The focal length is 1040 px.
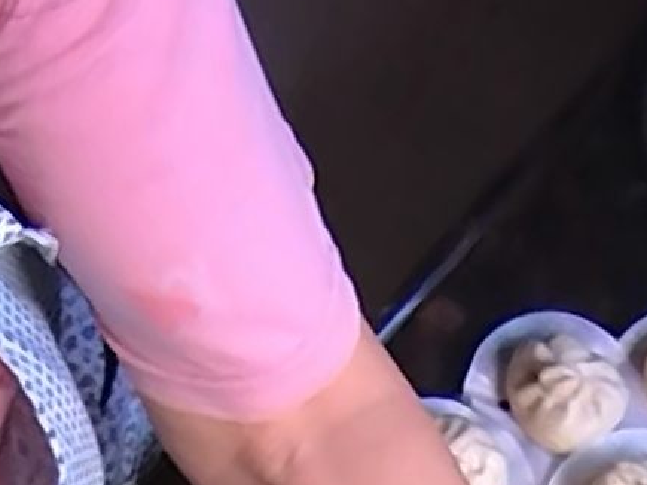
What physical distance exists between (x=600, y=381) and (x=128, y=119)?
0.356 m

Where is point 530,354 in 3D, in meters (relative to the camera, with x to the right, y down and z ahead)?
(0.107, 0.058, 0.535)

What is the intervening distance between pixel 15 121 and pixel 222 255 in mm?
61

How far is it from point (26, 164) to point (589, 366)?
0.356 m

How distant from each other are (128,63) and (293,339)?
0.309 ft

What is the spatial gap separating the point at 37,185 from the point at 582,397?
34.2 cm

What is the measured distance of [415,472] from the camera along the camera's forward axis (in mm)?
310

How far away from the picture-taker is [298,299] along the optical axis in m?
0.287

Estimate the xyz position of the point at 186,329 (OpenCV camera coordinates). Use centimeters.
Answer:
(-3.6, 2.3, 27.5)

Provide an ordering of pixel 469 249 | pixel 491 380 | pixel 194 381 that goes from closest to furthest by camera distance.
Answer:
pixel 194 381 < pixel 491 380 < pixel 469 249

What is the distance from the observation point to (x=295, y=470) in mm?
310

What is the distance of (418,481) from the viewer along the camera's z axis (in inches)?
12.15

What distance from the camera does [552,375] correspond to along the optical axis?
515 mm

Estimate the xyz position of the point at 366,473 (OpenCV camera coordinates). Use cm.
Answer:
(1.3, 6.9, 30.7)

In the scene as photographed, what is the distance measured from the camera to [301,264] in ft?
0.955

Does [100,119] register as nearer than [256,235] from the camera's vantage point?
Yes

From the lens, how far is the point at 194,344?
11.03 inches

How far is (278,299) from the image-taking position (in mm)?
280

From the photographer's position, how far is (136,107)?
233 mm

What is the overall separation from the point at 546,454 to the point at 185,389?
0.278 meters

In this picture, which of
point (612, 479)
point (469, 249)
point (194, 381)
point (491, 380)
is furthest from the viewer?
point (469, 249)
